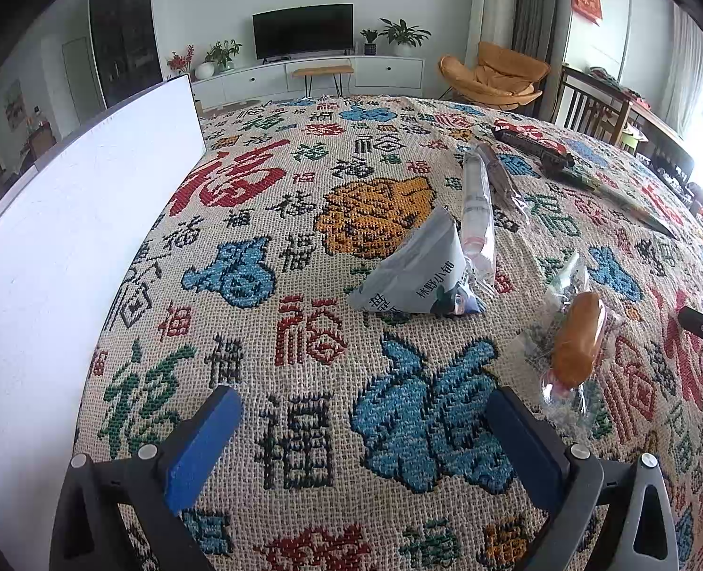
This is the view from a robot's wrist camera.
What depth does the camera see the long pale stick pack @ (x=476, y=207) at?
[A] 22.2 inches
[B] 3.3 inches
[C] 11.8 inches
[D] 6.2 inches
[D] 6.2 inches
Depth estimate for the spot at (x=506, y=331), please.
[A] 8.8 inches
[B] 15.9 inches
[C] 2.7 inches
[D] 4.9 inches
[D] 4.9 inches
Compare the grey triangular packet @ (x=419, y=277) with the woven tablecloth @ (x=273, y=274): which one is closer to the camera?
[A] the woven tablecloth
[B] the grey triangular packet
[B] the grey triangular packet
Of the spot at (x=497, y=511) and the spot at (x=569, y=312), which lies nearer to the camera?
[A] the spot at (x=569, y=312)
[B] the spot at (x=497, y=511)
[B] the spot at (x=497, y=511)
Estimate, in the real 3D scene, the distance from the grey triangular packet @ (x=419, y=277) to the woven tablecloth @ (x=273, y=274).
[A] 1.6 inches
[B] 3.1 inches
[C] 5.7 inches
[D] 10.6 inches
[B] 3.1 inches
The spot at (x=498, y=416): less than 1.9 inches from camera?
[A] Yes
[B] No
[B] No
